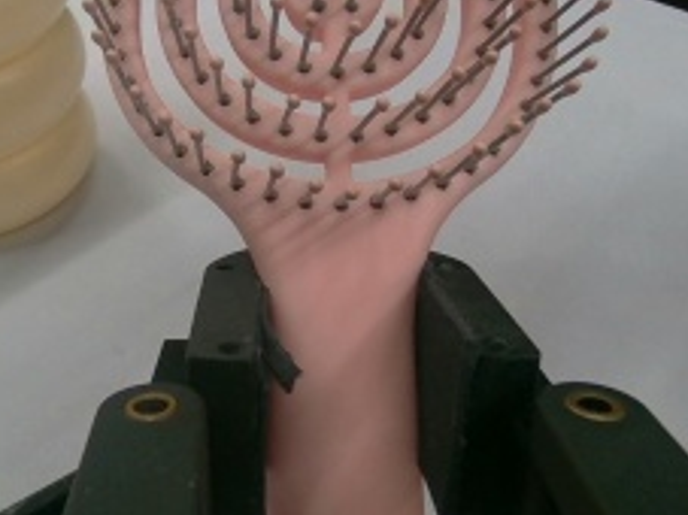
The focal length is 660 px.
Pixel 528,16 is at a depth of 9.2 centimeters.
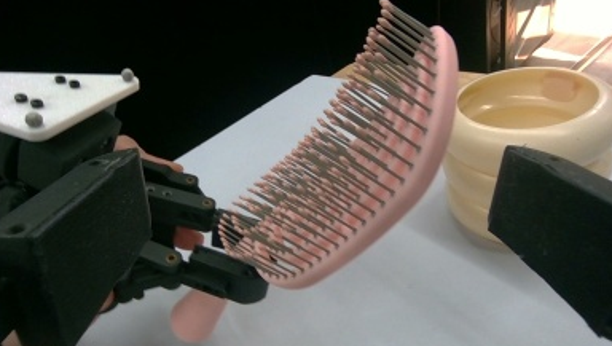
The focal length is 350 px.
Pixel 480,10 is at a depth of 131.7 centimeters.
